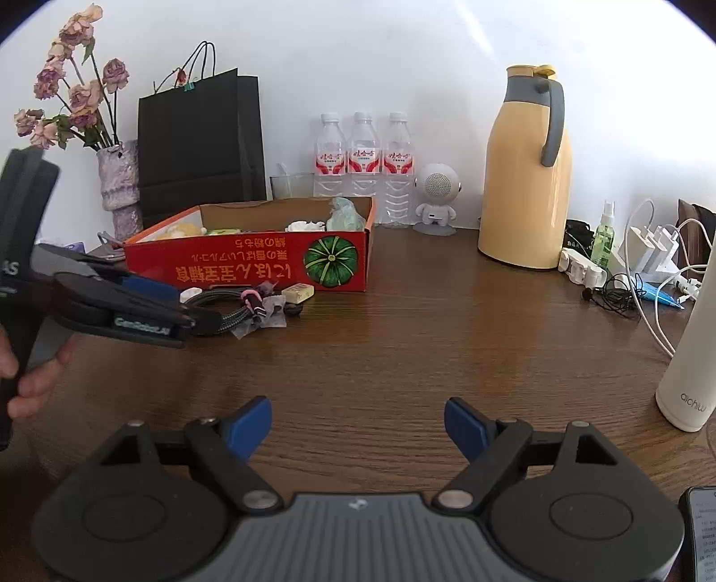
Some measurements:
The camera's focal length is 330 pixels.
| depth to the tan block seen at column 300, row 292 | 35 cm. |
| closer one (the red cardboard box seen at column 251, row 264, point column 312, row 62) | The red cardboard box seen at column 251, row 264. |
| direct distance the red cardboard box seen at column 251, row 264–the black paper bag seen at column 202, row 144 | 34 cm. |
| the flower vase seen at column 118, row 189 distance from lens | 54 cm. |
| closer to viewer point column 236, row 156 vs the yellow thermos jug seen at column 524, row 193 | The yellow thermos jug seen at column 524, row 193. |
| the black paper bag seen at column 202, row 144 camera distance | 50 cm. |
